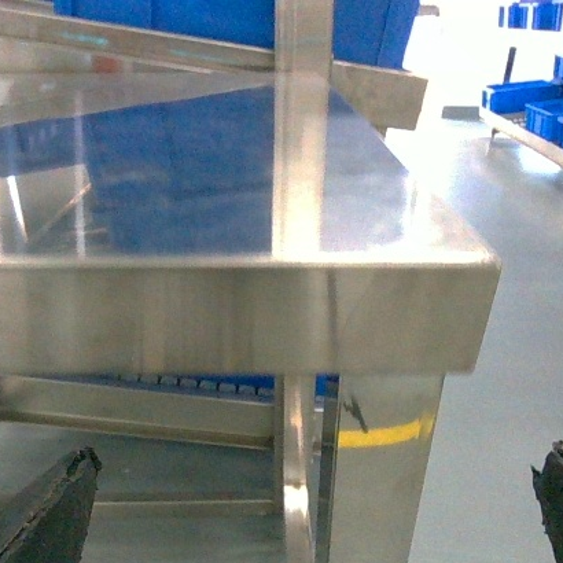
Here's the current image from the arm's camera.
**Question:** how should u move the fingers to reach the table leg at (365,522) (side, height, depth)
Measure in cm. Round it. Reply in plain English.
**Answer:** The three-part move needed to put the fingertips on the table leg at (365,522) is 3 cm right, 12 cm down and 9 cm forward.

